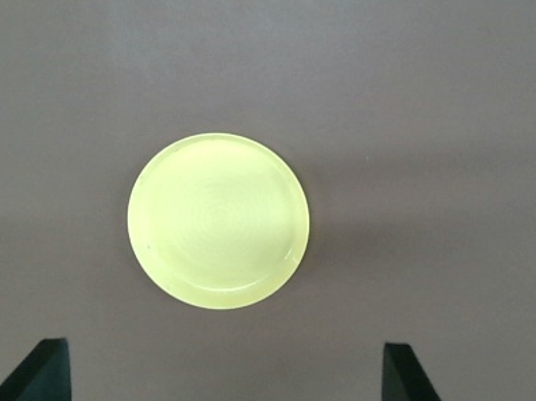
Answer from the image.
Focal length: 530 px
Q1. The gripper needs to line up with the yellow plate seen at column 217, row 206; what side-to-side move does that take? (Unit: cm)
A1. 3.5 cm left

Q2. How much more must the gripper move forward for its fingers to be level with the yellow plate seen at column 217, row 206? (Unit: cm)
A2. 38.6 cm

